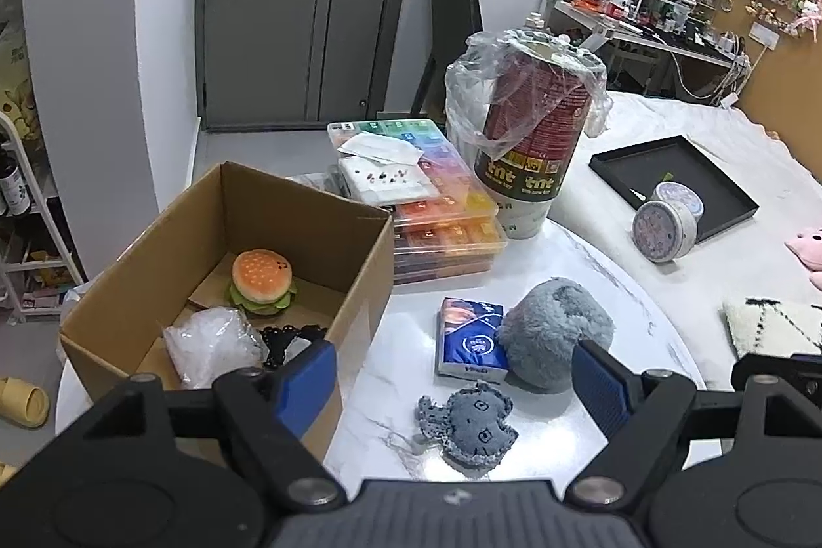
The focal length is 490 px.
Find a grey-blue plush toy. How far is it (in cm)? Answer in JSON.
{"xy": [539, 334], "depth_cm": 35.3}
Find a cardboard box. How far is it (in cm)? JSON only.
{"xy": [335, 242], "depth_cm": 38.0}
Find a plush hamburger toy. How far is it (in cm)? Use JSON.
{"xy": [262, 287], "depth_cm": 35.0}
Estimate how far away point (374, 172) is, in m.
0.455
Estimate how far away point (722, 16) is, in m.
2.008
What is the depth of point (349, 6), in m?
1.684
